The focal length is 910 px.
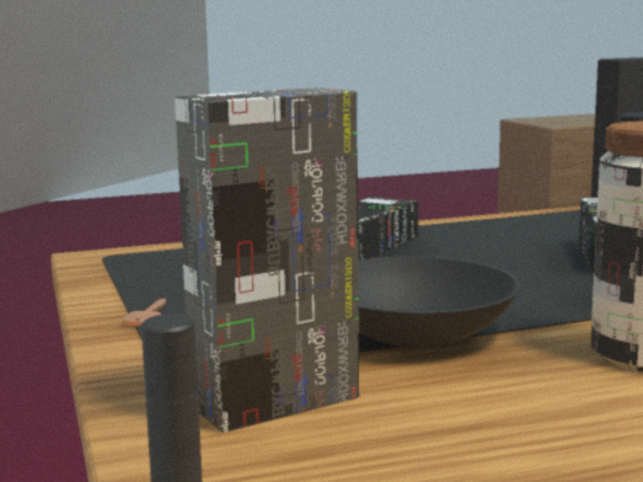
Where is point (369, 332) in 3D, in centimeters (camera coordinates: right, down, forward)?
(3.0, 5.8, 58.1)

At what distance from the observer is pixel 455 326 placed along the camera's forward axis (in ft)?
1.846

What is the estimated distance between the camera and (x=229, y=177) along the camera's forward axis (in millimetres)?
449

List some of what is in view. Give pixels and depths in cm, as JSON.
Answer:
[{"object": "key", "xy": [142, 315], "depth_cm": 65.6}, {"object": "box", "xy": [271, 250], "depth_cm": 47.0}, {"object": "cylinder", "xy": [172, 418], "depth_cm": 37.6}]

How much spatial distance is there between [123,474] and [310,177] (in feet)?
0.570

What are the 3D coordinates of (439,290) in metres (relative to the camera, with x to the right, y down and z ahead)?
(0.085, 0.036, 0.666)

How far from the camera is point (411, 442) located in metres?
0.465

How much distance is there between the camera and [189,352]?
37.5cm

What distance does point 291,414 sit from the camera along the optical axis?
49.7cm

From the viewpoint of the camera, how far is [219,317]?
18.15 inches

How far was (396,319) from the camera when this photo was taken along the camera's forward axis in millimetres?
556

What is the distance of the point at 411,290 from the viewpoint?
67.0 cm
